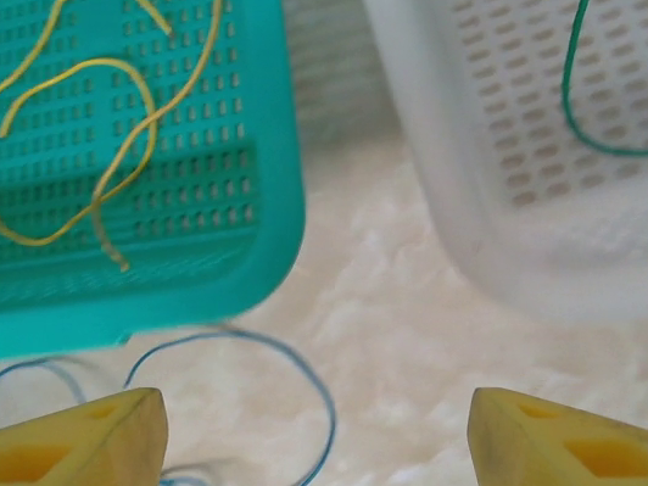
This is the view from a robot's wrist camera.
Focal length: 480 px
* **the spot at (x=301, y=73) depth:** 10 in
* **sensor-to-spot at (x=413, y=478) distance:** 9 in
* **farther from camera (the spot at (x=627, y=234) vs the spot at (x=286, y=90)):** the spot at (x=627, y=234)
